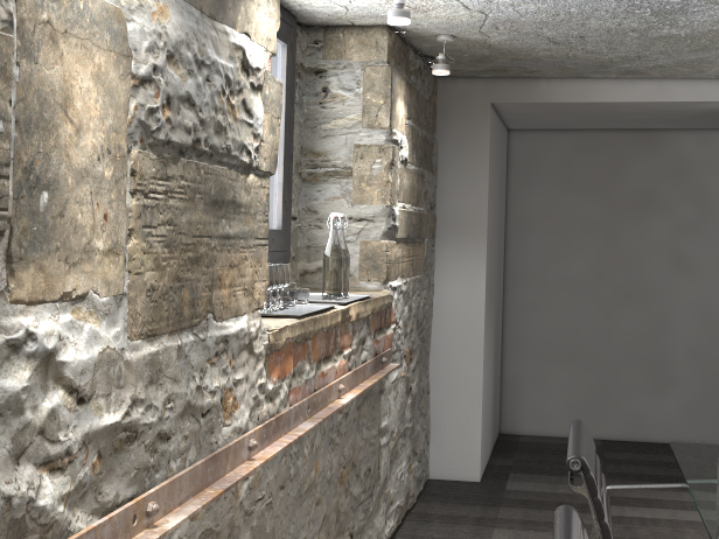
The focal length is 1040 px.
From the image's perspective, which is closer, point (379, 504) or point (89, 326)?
point (89, 326)

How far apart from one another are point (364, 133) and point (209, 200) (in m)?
2.10

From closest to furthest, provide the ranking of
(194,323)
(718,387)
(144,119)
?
(144,119)
(194,323)
(718,387)

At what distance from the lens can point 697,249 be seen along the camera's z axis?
6.53 meters

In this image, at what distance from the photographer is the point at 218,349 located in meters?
2.24

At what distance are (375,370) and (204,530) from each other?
1692 mm

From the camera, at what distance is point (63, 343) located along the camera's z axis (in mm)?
1569

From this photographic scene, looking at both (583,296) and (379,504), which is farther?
(583,296)

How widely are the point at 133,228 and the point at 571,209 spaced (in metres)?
5.21

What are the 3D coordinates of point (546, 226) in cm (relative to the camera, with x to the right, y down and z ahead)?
(123, -28, 673)

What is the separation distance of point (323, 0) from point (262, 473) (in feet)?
6.23

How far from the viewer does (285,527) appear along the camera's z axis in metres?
2.82

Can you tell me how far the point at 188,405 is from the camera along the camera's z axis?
206cm

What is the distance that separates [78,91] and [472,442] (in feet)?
13.8

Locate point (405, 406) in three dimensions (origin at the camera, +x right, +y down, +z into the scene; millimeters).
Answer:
(208, 613, 4650)

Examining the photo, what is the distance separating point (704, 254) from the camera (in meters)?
6.53

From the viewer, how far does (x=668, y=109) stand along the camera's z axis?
18.2 ft

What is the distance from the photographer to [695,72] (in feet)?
16.5

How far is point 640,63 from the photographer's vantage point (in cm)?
485

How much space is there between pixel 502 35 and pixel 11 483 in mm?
3297

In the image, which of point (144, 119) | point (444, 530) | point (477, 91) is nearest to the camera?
point (144, 119)

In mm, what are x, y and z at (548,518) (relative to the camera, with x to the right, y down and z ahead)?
(878, 1159, 4812)

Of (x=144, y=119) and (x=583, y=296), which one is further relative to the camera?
(x=583, y=296)
